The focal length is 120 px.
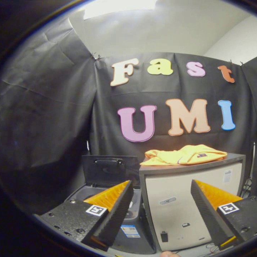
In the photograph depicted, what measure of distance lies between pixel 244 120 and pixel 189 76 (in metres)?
0.680

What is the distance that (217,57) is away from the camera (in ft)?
3.503

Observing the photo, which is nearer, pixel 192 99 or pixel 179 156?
pixel 179 156

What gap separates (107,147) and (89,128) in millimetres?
226

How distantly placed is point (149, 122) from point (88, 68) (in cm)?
81.8

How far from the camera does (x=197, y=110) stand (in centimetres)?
76.4

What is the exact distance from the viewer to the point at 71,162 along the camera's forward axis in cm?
71.2

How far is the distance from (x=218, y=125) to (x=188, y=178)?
70.9cm

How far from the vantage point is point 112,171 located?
63.3 cm

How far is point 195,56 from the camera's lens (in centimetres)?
83.7

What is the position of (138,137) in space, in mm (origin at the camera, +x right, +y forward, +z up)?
(74, 870, -74)

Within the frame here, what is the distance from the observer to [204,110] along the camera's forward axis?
0.750 meters

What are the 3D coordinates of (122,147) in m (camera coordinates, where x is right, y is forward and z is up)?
(-0.047, 0.903, -0.164)

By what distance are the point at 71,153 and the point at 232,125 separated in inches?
49.72

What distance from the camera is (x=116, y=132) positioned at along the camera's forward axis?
3.041 feet

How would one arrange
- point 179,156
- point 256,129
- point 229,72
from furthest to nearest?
point 229,72 → point 256,129 → point 179,156

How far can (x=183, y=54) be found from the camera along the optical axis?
0.870 metres

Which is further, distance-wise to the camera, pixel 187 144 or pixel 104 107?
pixel 104 107

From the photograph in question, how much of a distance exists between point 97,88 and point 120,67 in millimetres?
293

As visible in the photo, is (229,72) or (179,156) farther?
(229,72)

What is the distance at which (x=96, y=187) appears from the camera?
24.68 inches

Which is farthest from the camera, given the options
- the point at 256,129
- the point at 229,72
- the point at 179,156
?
the point at 229,72

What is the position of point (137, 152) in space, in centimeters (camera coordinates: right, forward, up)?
(6.6, 86.5, -21.0)
